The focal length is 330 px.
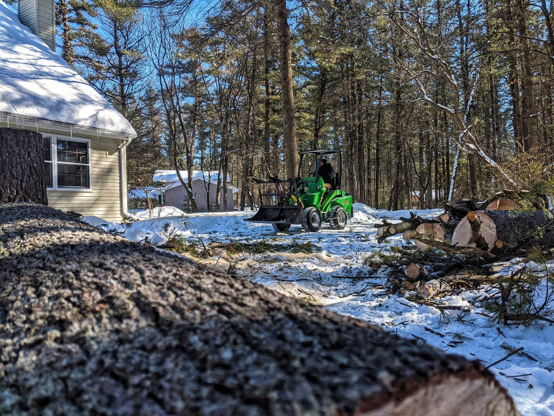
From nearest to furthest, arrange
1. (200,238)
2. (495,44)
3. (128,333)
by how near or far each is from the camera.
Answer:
(128,333) → (200,238) → (495,44)

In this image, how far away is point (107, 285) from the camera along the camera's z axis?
1.16 m

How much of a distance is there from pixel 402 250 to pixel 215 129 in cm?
2076

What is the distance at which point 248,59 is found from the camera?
61.8 ft

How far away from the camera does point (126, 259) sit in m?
1.43

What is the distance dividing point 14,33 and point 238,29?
23.4 feet

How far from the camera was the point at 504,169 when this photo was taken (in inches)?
302

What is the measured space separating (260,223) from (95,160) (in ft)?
18.4

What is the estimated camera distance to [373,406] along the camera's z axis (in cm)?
60

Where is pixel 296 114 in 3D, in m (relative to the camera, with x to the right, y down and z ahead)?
(1.16, -5.55, 19.80)

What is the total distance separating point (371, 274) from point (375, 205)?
2689cm

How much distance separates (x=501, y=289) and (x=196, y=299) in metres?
2.59

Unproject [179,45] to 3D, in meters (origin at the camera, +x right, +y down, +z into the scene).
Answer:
(-3.22, -5.33, 10.92)

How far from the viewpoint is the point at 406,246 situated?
4.69 metres

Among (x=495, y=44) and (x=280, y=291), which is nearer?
(x=280, y=291)

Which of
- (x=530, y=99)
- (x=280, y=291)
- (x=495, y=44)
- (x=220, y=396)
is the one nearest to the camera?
(x=220, y=396)

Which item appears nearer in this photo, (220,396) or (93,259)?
(220,396)

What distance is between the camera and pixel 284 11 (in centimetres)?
1048

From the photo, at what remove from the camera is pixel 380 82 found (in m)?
20.6

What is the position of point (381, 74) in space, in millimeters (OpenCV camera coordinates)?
(5527, -7021, 17531)

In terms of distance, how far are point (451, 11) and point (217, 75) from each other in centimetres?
1258

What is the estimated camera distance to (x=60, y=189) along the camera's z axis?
940cm
